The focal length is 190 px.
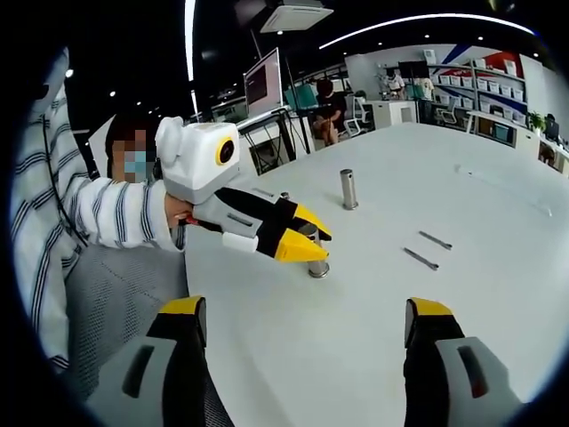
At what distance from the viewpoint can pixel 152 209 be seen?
0.158m

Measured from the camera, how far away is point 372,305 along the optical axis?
161mm

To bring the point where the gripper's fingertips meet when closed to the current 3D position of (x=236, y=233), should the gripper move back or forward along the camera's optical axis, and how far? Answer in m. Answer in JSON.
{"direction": "forward", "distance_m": 0.029}

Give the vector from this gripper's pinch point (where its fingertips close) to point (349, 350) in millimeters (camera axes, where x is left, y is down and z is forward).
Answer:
(-43, 55, 5)

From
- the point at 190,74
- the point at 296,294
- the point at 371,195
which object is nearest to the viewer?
the point at 296,294

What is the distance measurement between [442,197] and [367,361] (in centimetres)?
28.9

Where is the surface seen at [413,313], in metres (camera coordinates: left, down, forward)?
(-0.064, 0.052, 0.078)

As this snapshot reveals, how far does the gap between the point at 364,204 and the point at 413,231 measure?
0.336ft

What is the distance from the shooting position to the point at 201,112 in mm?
3741

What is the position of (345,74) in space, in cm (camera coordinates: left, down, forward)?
(-151.7, -446.7, 447.0)

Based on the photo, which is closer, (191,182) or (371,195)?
(191,182)

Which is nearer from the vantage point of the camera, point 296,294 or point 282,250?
point 282,250

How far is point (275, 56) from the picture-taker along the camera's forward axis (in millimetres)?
480

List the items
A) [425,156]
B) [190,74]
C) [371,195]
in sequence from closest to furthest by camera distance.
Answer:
[371,195] → [425,156] → [190,74]

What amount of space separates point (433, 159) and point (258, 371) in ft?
1.839

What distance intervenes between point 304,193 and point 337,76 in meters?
6.083

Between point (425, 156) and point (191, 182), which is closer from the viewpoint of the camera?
point (191, 182)

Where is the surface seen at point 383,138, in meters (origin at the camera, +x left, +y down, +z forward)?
(-0.329, -0.300, 0.614)

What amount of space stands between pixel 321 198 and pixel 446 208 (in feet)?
0.757

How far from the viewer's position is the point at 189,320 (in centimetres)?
7.1

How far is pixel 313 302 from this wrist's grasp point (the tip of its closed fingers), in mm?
66

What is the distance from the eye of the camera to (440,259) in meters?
0.173

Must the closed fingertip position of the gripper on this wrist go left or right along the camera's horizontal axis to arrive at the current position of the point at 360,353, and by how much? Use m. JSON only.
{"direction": "right", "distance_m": 0.051}

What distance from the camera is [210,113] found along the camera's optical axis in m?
3.863

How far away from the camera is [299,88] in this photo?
1533mm

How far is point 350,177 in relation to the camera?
272 millimetres

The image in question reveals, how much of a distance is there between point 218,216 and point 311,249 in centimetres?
8.8
